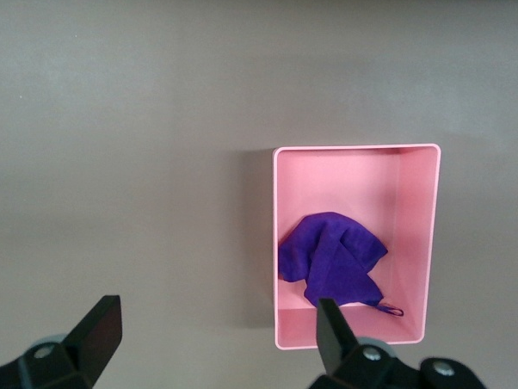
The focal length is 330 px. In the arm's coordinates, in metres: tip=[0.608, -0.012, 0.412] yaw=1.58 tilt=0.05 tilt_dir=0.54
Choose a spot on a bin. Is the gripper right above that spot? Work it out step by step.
Bin: at (356, 148)
Going straight down, the gripper lands at: (230, 180)
Error right in the picture ≈ 0.199 m
Error up in the picture ≈ 0.056 m
Picture right, in the arm's axes = (cos(yaw), sin(yaw)) = (cos(1.58), sin(1.58)) = (-0.009, 1.000)
Picture up, in the arm's axes = (-sin(yaw), cos(yaw)) = (-1.000, -0.009)
Move = error right × picture right + error up × picture up = 0.199 × (-0.009, 1.000) + 0.056 × (-1.000, -0.009) = (-0.058, 0.198) m
New position = tip + move = (0.608, -0.012) + (-0.058, 0.198) = (0.550, 0.186) m
Length of the move = √((-0.058)² + 0.198²) = 0.206 m
Lined up (within 0.02 m)? 0.206 ≥ 0.02, so no
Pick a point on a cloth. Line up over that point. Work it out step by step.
Cloth: at (333, 255)
Going straight down, the gripper lands at: (230, 180)
Error right in the picture ≈ 0.175 m
Error up in the picture ≈ -0.129 m
Picture right, in the arm's axes = (cos(yaw), sin(yaw)) = (cos(1.58), sin(1.58)) = (-0.009, 1.000)
Picture up, in the arm's axes = (-sin(yaw), cos(yaw)) = (-1.000, -0.009)
Move = error right × picture right + error up × picture up = 0.175 × (-0.009, 1.000) + (-0.129) × (-1.000, -0.009) = (0.127, 0.176) m
New position = tip + move = (0.608, -0.012) + (0.127, 0.176) = (0.735, 0.164) m
Length of the move = √(0.127² + 0.176²) = 0.217 m
Lined up before the move (within 0.02 m)? 0.217 ≥ 0.02, so no
